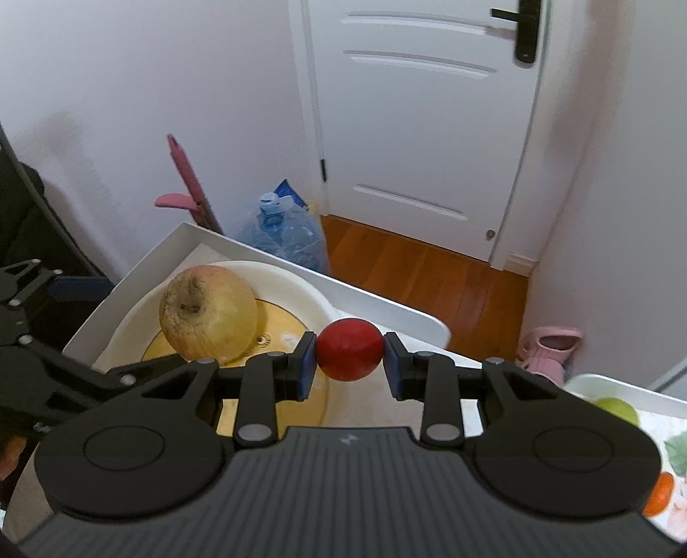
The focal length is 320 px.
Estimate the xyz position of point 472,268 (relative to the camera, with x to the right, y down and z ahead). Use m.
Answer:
(0.518, 0.017, 1.255)

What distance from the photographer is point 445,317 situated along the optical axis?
112.1cm

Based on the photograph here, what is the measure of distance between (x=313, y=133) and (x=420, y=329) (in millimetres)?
1148

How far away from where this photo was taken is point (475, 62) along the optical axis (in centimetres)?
74.5

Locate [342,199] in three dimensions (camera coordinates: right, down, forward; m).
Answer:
(-0.019, -0.288, 1.413)

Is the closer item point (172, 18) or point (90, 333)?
point (90, 333)

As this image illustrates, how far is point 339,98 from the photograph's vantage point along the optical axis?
105.3 cm

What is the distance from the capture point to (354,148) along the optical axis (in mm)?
1187

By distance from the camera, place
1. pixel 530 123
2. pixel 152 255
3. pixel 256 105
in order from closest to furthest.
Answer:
1. pixel 152 255
2. pixel 530 123
3. pixel 256 105

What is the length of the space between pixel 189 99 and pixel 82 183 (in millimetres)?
361

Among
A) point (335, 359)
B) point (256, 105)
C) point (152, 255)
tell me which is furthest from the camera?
point (256, 105)

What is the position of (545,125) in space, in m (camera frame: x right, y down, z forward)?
(0.596, -0.416, 0.763)

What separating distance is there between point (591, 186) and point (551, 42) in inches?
16.33

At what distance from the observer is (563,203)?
0.91 meters

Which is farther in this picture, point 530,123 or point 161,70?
point 530,123

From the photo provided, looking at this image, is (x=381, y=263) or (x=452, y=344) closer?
(x=452, y=344)

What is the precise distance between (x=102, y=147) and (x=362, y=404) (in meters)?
0.73

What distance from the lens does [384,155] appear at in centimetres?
114.7

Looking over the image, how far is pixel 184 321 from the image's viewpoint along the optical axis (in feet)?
0.63

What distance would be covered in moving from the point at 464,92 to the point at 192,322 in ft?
3.18

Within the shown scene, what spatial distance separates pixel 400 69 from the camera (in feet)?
2.88

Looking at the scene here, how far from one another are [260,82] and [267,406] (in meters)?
1.07

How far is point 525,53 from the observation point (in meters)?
0.64
